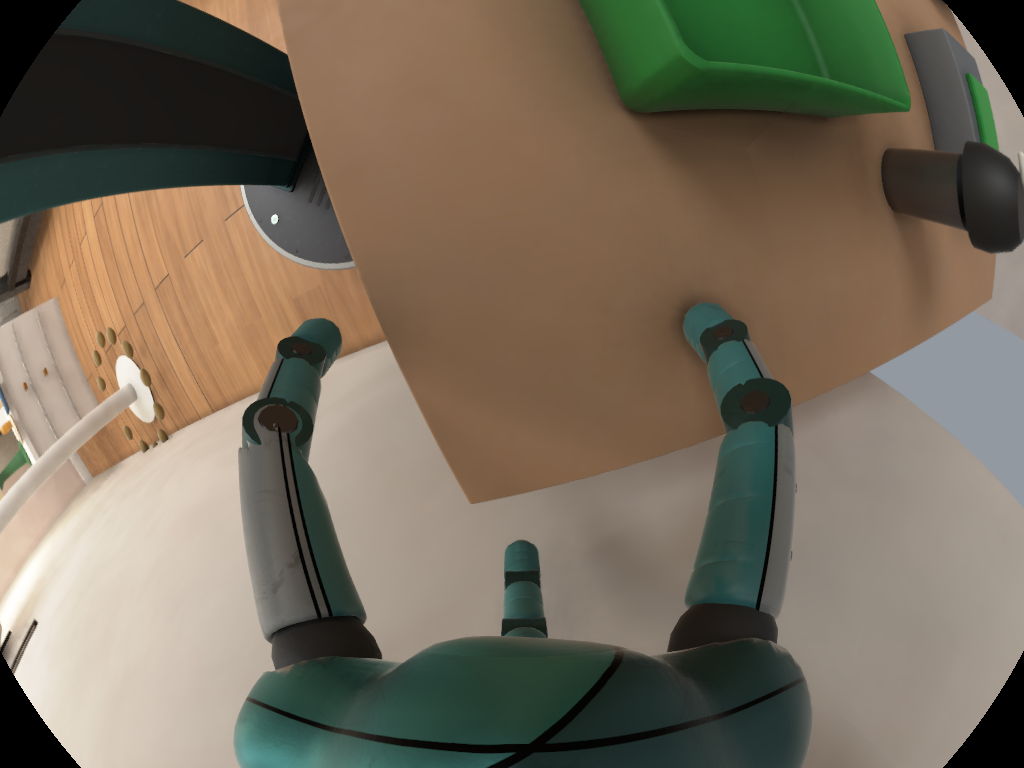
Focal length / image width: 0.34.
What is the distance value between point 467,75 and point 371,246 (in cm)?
7.2

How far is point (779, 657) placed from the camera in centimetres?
2.7

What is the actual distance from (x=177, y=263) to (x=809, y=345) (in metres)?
1.56

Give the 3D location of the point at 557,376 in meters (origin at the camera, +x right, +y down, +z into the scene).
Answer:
(0.018, -0.003, 0.139)

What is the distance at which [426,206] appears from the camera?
108 millimetres

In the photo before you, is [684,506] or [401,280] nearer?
[401,280]

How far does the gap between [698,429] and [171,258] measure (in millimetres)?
1541

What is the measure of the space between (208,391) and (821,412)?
1.69 metres

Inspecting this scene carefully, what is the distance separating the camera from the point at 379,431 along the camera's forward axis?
0.46 m

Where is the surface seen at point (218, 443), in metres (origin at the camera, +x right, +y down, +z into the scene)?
(-0.781, 0.158, 0.685)

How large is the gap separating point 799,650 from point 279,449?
0.24m

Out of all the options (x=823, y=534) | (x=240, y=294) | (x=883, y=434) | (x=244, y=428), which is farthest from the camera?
(x=240, y=294)

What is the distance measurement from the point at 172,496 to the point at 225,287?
0.70 metres

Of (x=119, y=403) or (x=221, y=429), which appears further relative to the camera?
(x=119, y=403)

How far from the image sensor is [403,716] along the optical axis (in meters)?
0.02

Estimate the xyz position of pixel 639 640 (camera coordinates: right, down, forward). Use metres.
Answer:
(0.070, 0.140, 0.145)

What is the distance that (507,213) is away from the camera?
0.11 m

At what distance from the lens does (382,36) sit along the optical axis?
0.07 meters

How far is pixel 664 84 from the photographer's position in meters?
0.06

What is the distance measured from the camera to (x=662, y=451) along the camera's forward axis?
6.21 inches

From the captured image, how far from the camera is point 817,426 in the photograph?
216 mm

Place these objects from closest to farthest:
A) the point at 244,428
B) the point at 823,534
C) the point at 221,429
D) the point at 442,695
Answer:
the point at 442,695, the point at 244,428, the point at 823,534, the point at 221,429
